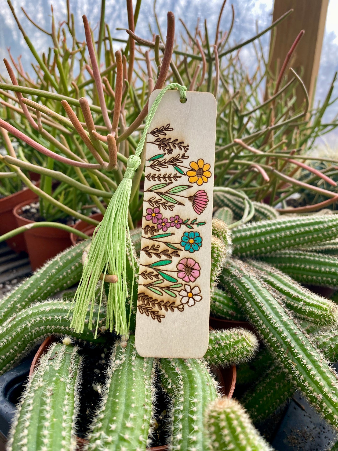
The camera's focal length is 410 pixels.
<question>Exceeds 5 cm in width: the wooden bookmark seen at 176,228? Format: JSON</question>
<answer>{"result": false}</answer>
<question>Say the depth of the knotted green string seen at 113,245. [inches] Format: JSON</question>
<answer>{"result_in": 8.5}</answer>
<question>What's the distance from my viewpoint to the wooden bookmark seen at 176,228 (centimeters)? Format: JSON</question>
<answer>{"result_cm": 23.2}</answer>
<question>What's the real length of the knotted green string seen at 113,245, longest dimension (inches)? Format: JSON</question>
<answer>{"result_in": 5.5}</answer>
